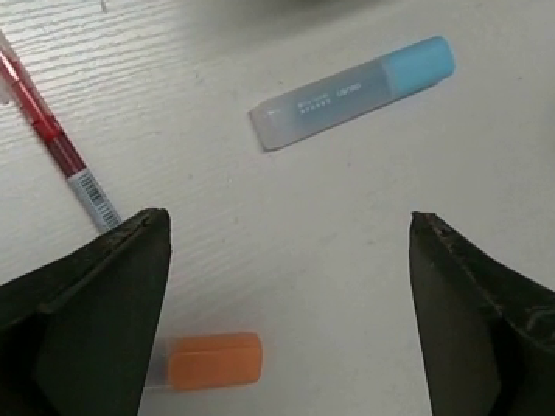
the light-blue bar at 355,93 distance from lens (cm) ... 30.4
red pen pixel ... 33,112
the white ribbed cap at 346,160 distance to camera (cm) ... White ribbed cap not found.
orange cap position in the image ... 212,360
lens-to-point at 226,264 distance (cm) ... 29.5
